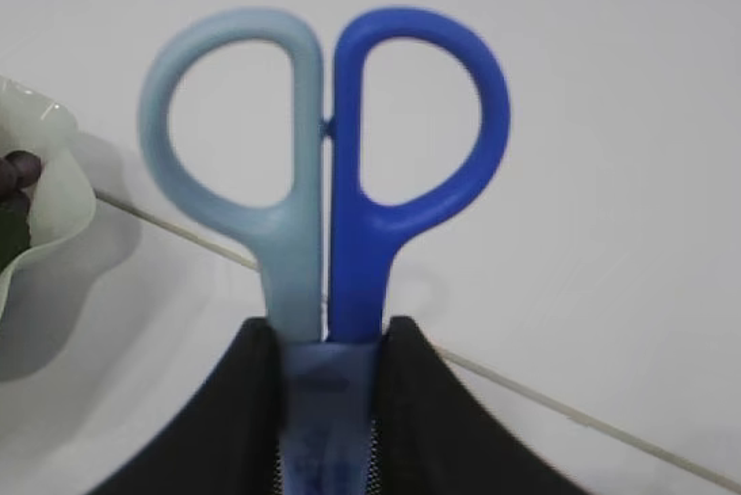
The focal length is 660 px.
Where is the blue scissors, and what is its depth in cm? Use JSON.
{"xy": [281, 232], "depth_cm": 10.3}
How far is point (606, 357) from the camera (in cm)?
28.1
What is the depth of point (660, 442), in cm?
25.4
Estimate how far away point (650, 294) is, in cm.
30.7
